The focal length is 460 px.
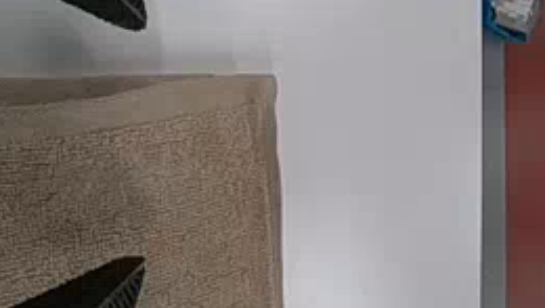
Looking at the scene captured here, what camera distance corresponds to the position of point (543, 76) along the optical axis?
2113 millimetres

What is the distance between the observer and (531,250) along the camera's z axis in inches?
86.76

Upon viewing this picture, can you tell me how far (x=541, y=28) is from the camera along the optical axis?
81.04 inches

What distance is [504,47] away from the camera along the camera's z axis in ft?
6.152

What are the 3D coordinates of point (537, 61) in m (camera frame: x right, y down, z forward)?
(1.292, -0.450, 2.063)

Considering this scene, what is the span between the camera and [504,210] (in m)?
2.007

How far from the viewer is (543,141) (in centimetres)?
217.6

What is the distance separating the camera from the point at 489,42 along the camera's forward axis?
70.87 inches

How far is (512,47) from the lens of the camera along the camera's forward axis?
1.917 metres

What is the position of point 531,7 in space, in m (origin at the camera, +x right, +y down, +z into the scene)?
(1.009, -0.574, 1.646)

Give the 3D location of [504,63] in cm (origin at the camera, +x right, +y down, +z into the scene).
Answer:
(102.3, -39.9, 188.9)

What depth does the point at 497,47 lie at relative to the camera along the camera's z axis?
1840 mm
